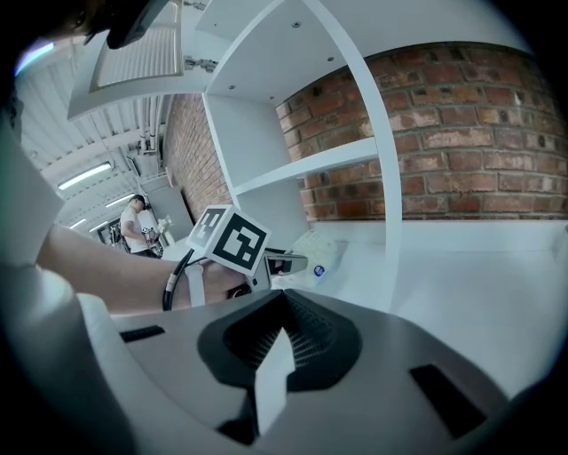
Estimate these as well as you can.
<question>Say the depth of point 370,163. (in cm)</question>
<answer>34.2 cm</answer>
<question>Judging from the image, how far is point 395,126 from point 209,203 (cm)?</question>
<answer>147.1 cm</answer>
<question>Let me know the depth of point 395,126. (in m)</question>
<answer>0.251 m</answer>
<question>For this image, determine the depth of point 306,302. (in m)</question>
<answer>0.080 m</answer>
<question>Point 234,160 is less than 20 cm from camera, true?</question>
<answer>nope</answer>
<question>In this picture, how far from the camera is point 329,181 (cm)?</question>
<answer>44.7 cm</answer>
